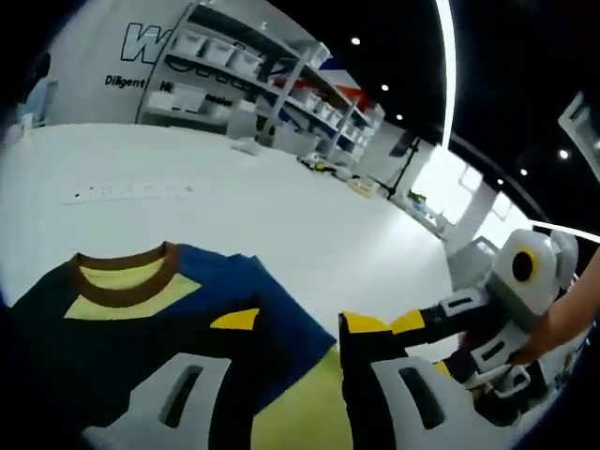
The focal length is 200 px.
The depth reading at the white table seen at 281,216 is 0.4 metres.
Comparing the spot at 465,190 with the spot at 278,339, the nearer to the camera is the spot at 278,339.
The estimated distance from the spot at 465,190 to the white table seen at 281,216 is 5.8 metres.
